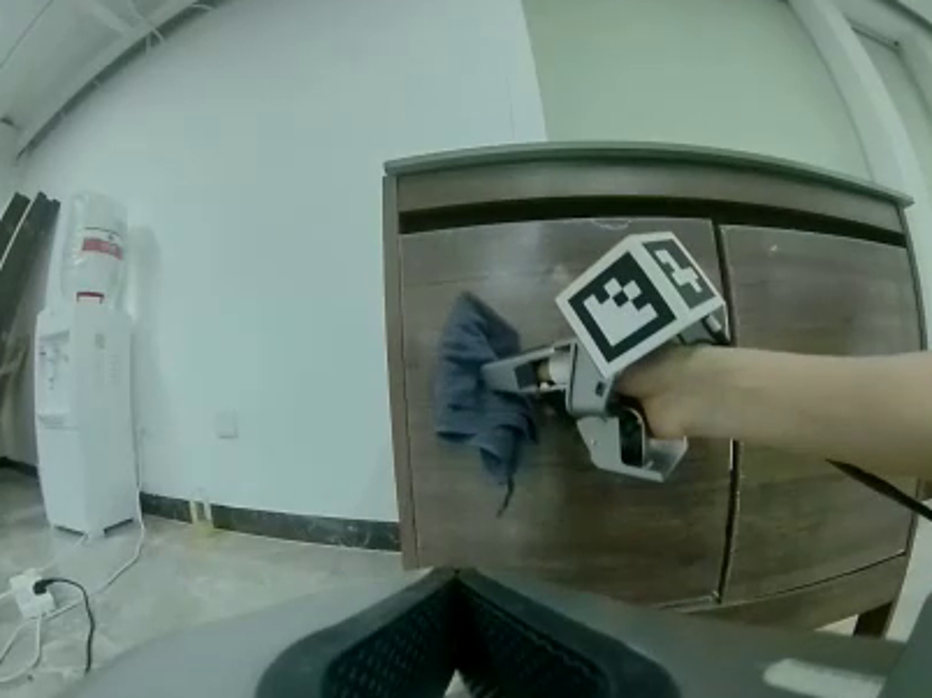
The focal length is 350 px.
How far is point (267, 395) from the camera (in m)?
1.001
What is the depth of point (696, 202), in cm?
31.3
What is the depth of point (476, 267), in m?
0.358
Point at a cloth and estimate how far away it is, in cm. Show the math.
Location: (471, 413)
Endpoints: (464, 295), (494, 480)
Span in pixels = √((494 − 464)² + (480 − 295)²) = 187 px
True span ≈ 18.4 cm
Distance = focal length × true span ÷ span in pixels = 350 × 18.4 ÷ 187 = 34.4 cm
